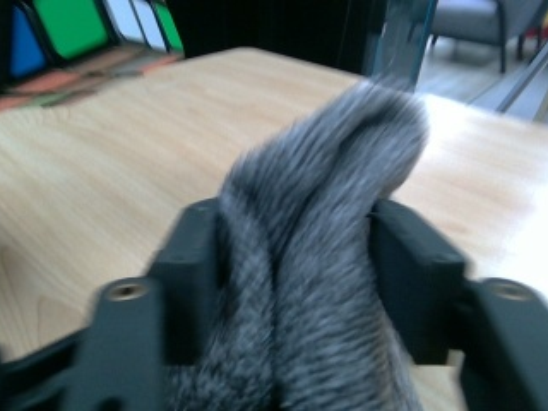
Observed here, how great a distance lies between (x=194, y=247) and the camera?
7.6 centimetres

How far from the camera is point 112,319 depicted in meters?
0.058

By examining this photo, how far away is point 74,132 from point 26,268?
19.3 centimetres

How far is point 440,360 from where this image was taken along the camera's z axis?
75mm

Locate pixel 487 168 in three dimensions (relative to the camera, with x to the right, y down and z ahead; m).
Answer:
(0.186, -0.032, 0.329)

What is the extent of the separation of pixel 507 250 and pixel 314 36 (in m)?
1.264

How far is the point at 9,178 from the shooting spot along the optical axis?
0.296 meters

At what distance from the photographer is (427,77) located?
2.545m

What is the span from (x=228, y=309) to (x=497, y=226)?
0.239m

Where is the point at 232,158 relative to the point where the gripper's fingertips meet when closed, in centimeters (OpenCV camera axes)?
(-4.3, -4.8, 21.8)

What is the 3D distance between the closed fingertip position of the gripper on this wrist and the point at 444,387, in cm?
11.6

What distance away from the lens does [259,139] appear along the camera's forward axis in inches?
14.30

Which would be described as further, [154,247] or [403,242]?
[154,247]

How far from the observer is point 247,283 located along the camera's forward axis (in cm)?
9.2

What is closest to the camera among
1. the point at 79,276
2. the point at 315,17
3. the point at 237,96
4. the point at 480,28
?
the point at 79,276

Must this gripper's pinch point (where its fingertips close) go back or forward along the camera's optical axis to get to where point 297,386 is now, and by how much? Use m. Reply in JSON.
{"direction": "back", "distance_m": 0.025}

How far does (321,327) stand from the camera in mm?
90

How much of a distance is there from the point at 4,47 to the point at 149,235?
0.541 ft

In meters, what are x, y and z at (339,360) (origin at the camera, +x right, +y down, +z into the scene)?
(0.015, 0.036, 0.088)

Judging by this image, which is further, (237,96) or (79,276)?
(237,96)

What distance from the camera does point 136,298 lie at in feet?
0.208

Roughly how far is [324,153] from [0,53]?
8.6 cm

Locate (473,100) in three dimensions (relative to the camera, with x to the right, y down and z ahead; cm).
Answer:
(117.3, -62.0, 220.8)

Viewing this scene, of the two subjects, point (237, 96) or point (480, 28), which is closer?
point (237, 96)

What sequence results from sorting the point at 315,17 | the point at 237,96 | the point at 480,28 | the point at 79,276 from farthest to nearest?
the point at 480,28 > the point at 315,17 > the point at 237,96 > the point at 79,276

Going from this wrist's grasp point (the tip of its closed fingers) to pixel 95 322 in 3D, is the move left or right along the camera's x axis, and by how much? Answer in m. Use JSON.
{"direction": "left", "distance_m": 0.034}

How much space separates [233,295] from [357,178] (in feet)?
0.142
